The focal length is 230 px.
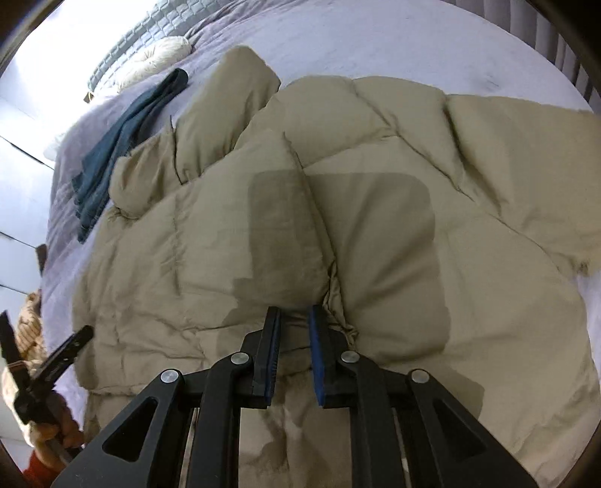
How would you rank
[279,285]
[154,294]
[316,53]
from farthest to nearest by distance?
[316,53]
[154,294]
[279,285]

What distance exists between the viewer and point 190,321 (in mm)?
135

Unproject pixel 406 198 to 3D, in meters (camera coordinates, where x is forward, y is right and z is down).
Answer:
(0.111, 0.059, -0.028)

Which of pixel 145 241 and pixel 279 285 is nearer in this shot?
pixel 279 285

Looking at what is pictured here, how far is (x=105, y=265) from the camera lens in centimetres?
18.1

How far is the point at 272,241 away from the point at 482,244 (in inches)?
4.47

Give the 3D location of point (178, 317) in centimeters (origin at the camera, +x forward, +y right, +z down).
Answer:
(14.0, -8.1, 4.6)

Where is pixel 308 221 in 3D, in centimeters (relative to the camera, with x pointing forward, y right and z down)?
(11.9, 0.7, -1.6)

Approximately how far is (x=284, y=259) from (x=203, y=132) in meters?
0.138

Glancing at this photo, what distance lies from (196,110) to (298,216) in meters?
0.150

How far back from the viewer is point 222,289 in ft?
0.406

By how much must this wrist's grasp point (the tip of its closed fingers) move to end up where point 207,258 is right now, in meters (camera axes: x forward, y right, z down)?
(0.001, -0.053, -0.032)

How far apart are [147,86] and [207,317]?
2.538 ft

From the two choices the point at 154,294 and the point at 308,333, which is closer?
the point at 308,333

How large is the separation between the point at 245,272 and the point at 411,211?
9.3cm

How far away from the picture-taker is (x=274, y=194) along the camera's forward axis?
0.394 feet

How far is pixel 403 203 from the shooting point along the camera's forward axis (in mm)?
110

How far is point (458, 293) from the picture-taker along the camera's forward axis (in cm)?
9.2

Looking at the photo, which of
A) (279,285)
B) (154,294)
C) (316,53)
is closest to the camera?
(279,285)

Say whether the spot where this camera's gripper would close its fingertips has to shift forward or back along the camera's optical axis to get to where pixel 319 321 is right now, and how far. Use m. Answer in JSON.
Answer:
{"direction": "back", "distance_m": 0.030}

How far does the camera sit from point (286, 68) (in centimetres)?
27.5

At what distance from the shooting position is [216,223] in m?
0.130

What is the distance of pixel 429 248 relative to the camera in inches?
4.09

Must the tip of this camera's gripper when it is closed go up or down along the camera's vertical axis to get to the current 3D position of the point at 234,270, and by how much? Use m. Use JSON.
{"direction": "up", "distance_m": 0.026}

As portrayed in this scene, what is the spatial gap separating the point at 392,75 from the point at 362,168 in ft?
0.619

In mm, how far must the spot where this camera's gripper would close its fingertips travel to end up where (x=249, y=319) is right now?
28

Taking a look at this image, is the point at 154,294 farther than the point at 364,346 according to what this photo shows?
Yes
